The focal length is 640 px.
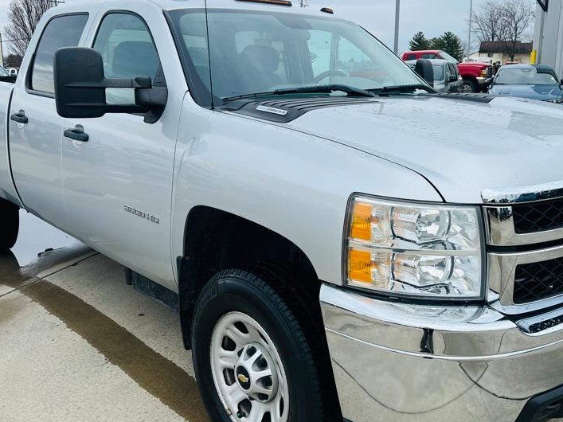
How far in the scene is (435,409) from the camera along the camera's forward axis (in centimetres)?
187

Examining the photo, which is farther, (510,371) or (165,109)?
(165,109)

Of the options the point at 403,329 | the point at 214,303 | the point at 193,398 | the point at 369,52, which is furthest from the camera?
the point at 369,52

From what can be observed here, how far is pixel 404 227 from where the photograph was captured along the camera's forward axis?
185 centimetres

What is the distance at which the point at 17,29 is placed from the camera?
174 feet

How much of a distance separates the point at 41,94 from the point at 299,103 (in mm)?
2106

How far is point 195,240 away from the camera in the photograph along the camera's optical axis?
269cm

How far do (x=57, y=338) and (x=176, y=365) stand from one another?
2.65 ft

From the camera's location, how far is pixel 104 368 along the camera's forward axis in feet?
11.2

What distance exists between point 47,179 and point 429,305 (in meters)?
2.75

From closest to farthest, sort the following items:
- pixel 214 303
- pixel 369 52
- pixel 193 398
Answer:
pixel 214 303
pixel 193 398
pixel 369 52

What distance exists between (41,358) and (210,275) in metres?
1.29

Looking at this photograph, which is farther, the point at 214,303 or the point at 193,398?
the point at 193,398

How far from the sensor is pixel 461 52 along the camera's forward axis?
255 ft

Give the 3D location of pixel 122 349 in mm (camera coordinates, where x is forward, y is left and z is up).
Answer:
(3625, 894, -780)

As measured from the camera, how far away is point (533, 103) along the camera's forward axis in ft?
10.0

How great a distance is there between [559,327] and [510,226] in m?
0.36

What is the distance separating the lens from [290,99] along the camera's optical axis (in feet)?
9.13

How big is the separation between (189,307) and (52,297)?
78.1 inches

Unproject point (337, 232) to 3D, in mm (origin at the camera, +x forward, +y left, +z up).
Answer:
(1941, -171, -67)

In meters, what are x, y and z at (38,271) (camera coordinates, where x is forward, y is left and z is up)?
(4.99, 1.88, -0.46)

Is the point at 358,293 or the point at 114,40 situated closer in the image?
the point at 358,293

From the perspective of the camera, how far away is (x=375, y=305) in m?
1.88
